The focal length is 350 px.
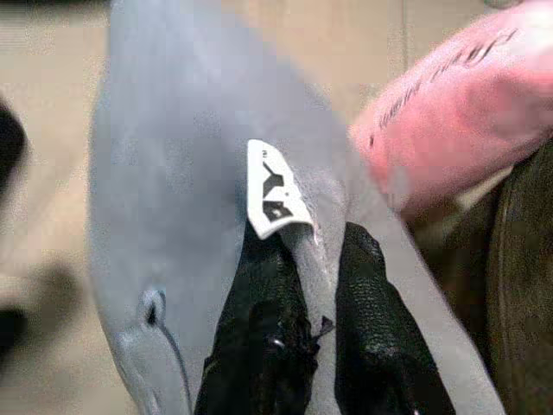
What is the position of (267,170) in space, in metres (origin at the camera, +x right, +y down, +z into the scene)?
(-0.003, -0.007, 0.076)

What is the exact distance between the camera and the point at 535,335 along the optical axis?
244 mm

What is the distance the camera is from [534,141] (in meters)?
0.29

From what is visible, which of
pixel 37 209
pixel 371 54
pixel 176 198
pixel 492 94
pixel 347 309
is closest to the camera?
pixel 347 309

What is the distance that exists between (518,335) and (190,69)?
0.28 metres

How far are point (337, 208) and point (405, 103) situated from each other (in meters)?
0.30

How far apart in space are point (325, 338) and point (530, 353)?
25.8 cm

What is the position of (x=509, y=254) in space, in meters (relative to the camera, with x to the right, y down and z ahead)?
(0.193, 0.042, 0.297)

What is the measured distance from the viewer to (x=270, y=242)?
0.223 feet

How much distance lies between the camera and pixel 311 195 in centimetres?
7.4

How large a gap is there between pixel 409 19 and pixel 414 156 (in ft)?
2.71

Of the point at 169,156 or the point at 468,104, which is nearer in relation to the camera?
the point at 169,156

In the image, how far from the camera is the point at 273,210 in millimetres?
68

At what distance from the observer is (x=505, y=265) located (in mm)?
296

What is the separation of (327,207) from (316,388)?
0.03 m

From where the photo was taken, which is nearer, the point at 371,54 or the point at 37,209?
the point at 37,209

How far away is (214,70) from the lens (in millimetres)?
131

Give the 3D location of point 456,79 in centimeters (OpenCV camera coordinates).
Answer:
(14.7, -10.4, 29.4)

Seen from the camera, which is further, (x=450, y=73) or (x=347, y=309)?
(x=450, y=73)

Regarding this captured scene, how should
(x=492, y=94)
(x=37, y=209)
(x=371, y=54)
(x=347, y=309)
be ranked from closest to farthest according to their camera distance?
(x=347, y=309) < (x=492, y=94) < (x=37, y=209) < (x=371, y=54)

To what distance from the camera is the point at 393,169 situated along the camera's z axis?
363mm

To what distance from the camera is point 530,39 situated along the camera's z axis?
0.26 metres
